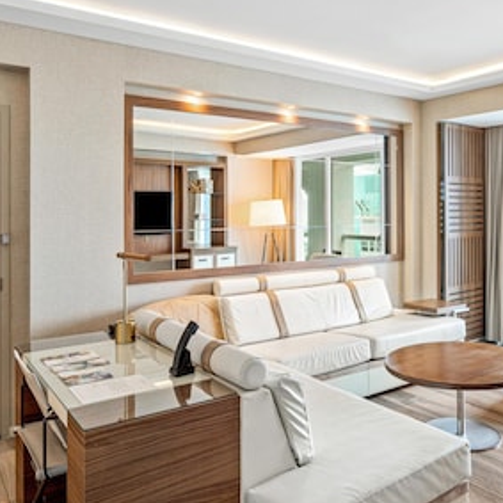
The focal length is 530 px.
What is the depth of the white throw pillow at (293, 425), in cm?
191.5
